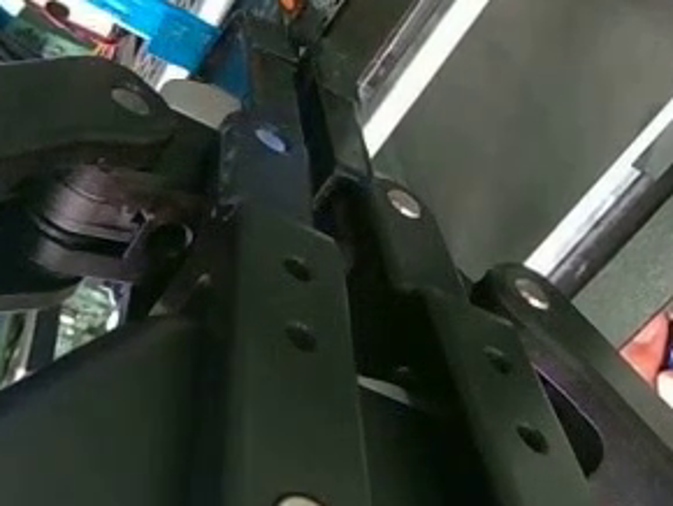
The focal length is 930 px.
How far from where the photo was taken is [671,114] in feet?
0.56

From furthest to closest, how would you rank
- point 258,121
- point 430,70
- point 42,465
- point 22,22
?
point 22,22, point 430,70, point 258,121, point 42,465

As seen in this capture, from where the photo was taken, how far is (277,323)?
8.2 centimetres

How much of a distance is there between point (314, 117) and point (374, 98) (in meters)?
0.04

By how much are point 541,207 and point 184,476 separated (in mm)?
151

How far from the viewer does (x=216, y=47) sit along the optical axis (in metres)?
0.15

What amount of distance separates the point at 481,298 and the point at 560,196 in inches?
3.43

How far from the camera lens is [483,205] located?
242 millimetres

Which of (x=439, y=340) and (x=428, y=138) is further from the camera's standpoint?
(x=428, y=138)

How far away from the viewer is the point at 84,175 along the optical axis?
0.10m

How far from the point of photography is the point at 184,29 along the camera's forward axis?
149 millimetres

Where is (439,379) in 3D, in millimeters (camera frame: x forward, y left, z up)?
(95, -10, -12)

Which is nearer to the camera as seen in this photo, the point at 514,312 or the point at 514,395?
the point at 514,395

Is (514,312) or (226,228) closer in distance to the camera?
(226,228)

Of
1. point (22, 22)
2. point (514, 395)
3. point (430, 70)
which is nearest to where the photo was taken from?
point (514, 395)

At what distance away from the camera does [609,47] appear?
21.4cm

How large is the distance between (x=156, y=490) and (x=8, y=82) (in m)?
0.05

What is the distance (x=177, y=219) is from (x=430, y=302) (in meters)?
0.03

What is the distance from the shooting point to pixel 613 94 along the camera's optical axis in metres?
0.20

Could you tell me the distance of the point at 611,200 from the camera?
18.2 centimetres

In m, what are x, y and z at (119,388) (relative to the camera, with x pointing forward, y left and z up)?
(0.076, 0.018, -0.011)

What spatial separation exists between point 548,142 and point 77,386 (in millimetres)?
168

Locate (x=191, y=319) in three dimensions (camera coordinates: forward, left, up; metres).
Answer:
(0.088, 0.014, -0.006)
